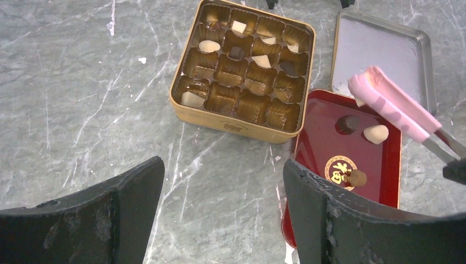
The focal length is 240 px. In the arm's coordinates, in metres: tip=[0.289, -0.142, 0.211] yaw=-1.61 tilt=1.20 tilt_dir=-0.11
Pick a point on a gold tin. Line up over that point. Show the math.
Gold tin: pixel (253, 107)
Where the gripper would land: (203, 187)
Error right in the picture ≈ 0.066 m
Error up in the picture ≈ 0.115 m
Picture right, in the arm's axes = (cos(yaw), sin(yaw)) = (cos(-1.61), sin(-1.61)) = (-0.039, -0.999)
Picture up, in the arm's axes = (-sin(yaw), cos(yaw)) = (0.999, -0.039)
Move = error right · picture right + error up · picture up = 0.066 · (-0.039, -0.999) + 0.115 · (0.999, -0.039) = (0.112, -0.070) m
New position = tip + move = (0.289, -0.142) + (0.112, -0.070) = (0.401, -0.212) m
Length of the move = √(0.112² + (-0.070)²) = 0.132 m
Lined up before the move (within 0.02 m)? 0.132 ≥ 0.02, so no
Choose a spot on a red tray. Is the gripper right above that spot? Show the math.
Red tray: pixel (331, 152)
Where the gripper would land: (203, 187)
Error right in the picture ≈ 0.195 m
Error up in the picture ≈ 0.056 m
Picture right, in the arm's axes = (cos(yaw), sin(yaw)) = (cos(-1.61), sin(-1.61)) = (-0.039, -0.999)
Picture up, in the arm's axes = (-sin(yaw), cos(yaw)) = (0.999, -0.039)
Move = error right · picture right + error up · picture up = 0.195 · (-0.039, -0.999) + 0.056 · (0.999, -0.039) = (0.048, -0.197) m
New position = tip + move = (0.289, -0.142) + (0.048, -0.197) = (0.337, -0.339) m
Length of the move = √(0.048² + (-0.197)²) = 0.203 m
Lined up (within 0.02 m)? 0.203 ≥ 0.02, so no
